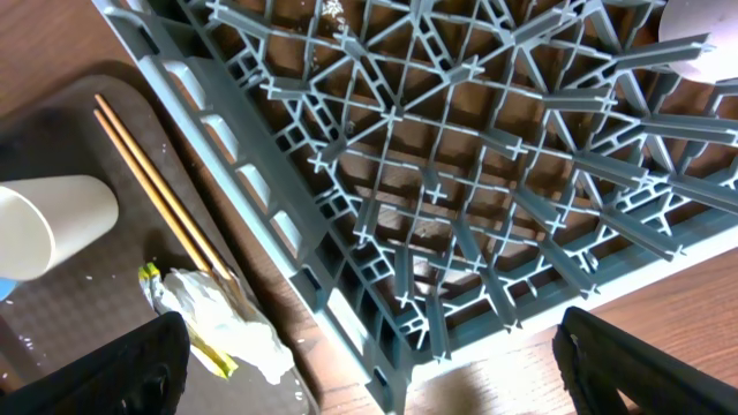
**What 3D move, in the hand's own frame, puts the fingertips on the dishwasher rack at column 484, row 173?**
right by 0.098 metres; down by 0.033 metres; forward by 0.223 metres

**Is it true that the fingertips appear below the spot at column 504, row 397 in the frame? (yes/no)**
no

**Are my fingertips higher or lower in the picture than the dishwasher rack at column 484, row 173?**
lower

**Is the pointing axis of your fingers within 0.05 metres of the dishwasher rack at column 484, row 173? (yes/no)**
no

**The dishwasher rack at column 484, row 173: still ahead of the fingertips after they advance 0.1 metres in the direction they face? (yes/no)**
yes

